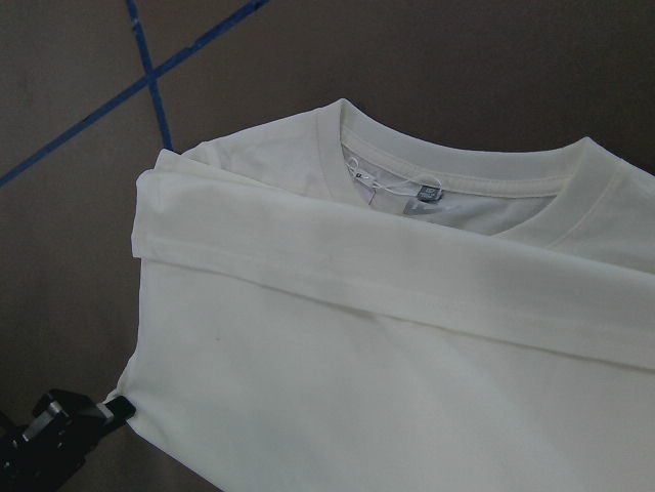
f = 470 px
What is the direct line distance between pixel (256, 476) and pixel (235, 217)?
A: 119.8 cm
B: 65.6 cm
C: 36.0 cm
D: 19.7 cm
D
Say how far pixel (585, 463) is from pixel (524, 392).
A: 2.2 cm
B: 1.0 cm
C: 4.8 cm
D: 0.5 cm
C
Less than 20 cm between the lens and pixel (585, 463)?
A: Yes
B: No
B
